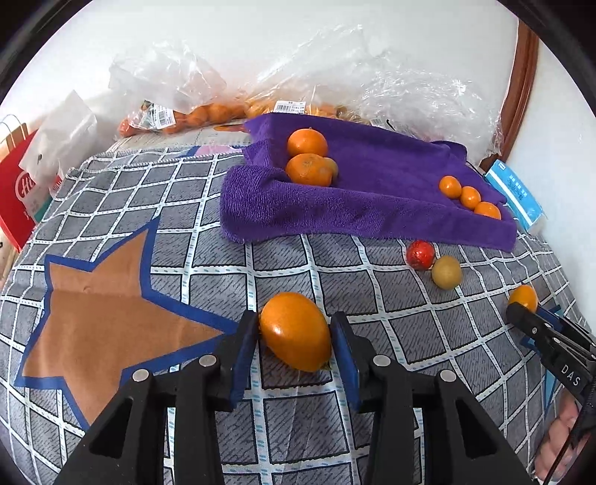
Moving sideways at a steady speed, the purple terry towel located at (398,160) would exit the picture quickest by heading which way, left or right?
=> right
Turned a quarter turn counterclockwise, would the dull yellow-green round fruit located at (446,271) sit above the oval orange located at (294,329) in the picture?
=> yes
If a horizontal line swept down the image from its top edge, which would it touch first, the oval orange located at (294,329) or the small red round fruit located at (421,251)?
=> the small red round fruit
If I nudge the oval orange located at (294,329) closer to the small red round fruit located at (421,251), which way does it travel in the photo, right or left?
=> right
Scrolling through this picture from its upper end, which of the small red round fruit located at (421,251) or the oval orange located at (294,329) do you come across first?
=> the small red round fruit
